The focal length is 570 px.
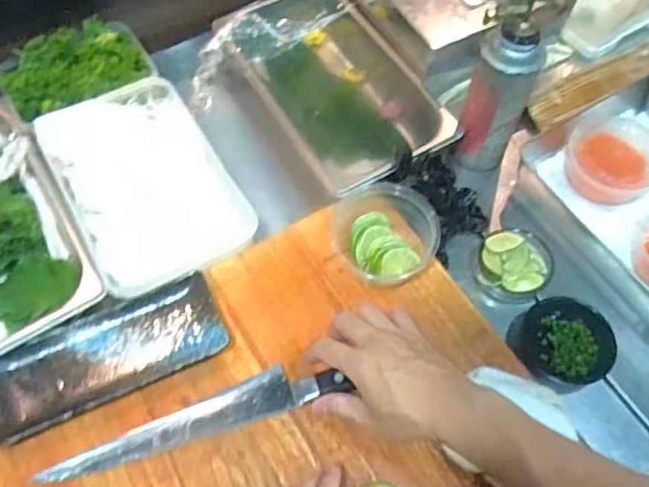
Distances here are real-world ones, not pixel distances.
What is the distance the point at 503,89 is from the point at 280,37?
0.964 feet

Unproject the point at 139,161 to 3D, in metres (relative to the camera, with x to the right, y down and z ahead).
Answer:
(-0.204, -0.090, 0.633)

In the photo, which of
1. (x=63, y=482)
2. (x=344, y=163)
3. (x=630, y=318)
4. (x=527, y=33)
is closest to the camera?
(x=63, y=482)

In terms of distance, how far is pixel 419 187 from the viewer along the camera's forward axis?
594 millimetres

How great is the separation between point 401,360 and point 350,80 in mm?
422

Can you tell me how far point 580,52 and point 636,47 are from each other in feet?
0.22

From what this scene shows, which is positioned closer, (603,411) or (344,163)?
(603,411)

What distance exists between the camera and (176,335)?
0.55 metres

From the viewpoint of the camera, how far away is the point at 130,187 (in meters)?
0.62

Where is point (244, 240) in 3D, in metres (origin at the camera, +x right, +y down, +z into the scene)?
(-0.084, -0.004, 0.603)

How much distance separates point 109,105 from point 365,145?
297mm

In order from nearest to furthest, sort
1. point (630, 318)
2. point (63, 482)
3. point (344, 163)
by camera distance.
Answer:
1. point (63, 482)
2. point (630, 318)
3. point (344, 163)

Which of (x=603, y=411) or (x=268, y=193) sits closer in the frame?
(x=603, y=411)

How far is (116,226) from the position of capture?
59.0 cm

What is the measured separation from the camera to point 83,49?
650mm

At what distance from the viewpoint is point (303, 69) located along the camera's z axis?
75.5 cm

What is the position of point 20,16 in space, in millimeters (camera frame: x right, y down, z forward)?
(-361, -270, 682)

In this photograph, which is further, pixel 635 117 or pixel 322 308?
pixel 635 117

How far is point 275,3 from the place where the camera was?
0.74 m

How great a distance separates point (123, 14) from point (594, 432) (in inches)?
31.87

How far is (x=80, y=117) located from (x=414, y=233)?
387 mm

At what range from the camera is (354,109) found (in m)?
0.71

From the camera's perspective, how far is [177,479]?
493 mm
